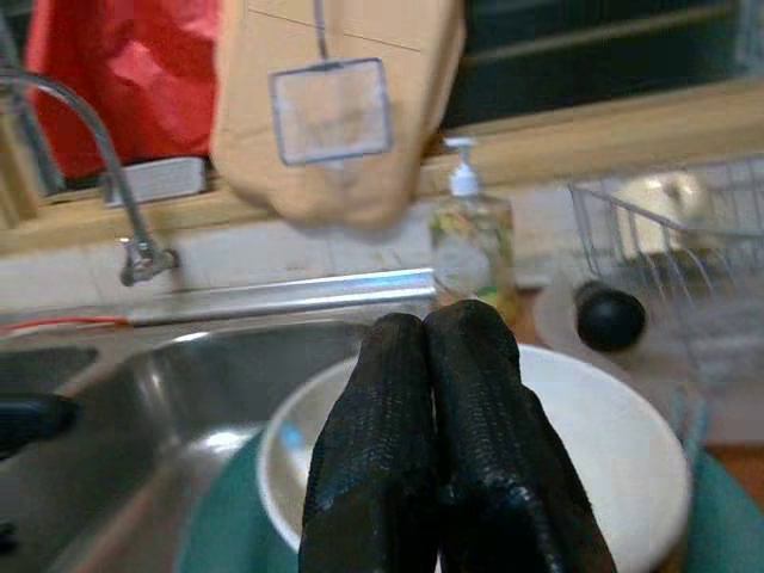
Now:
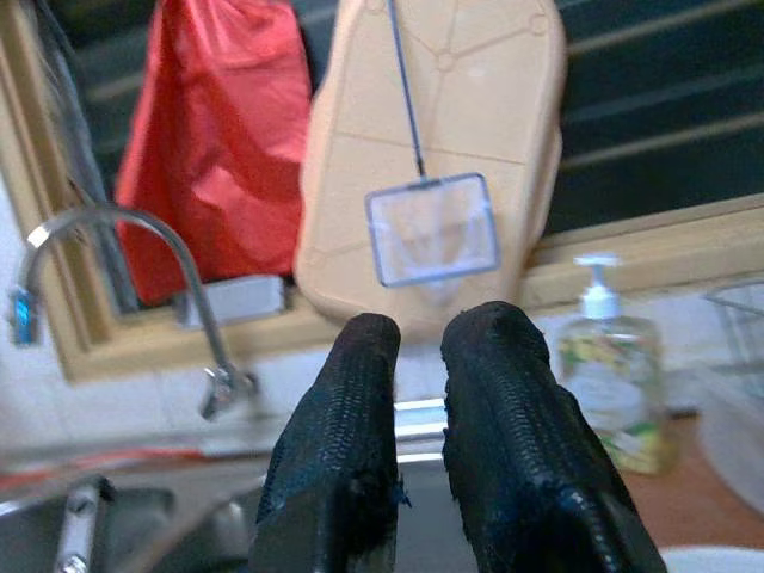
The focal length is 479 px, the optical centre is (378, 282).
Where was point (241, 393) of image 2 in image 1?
[163, 267]
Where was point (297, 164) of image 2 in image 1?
[212, 41]
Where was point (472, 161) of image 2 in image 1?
[376, 48]
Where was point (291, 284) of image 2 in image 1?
[210, 165]
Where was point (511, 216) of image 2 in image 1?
[409, 104]
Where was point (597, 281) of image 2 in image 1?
[463, 161]
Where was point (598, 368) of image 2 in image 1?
[456, 239]
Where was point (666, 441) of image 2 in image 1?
[506, 303]
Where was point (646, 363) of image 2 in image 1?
[493, 234]
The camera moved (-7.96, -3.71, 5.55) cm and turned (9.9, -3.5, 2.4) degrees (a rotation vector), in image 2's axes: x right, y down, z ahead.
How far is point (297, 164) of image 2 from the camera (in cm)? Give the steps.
Match in image 1: (212, 41)
Lens distortion: small
Without the rotation = (212, 41) rotated by (-9.9, 3.5, -2.4) degrees = (246, 146)
Shift in x = 246 − 297 = -51 px
Pixels from centre = 246 − 378 = -132 px
Depth = (focal length × move right − pixels from centre × move ahead) ÷ shift = (479 × (-7.96) − (-132) × 5.55) ÷ (-51) = (-3812.84 − (-732.6)) ÷ (-51) = -3080.24 ÷ (-51) = 60.4 cm
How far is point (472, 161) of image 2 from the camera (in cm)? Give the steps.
Match in image 1: (376, 48)
Lens distortion: small
Without the rotation = (376, 48) rotated by (-9.9, 3.5, -2.4) degrees = (397, 143)
Shift in x = 397 − 472 = -75 px
Pixels from centre = 397 − 378 = 19 px
Depth = (focal length × move right − pixels from centre × move ahead) ÷ shift = (479 × (-7.96) − 19 × 5.55) ÷ (-75) = (-3812.84 − 105.45) ÷ (-75) = -3918.29 ÷ (-75) = 52.2 cm
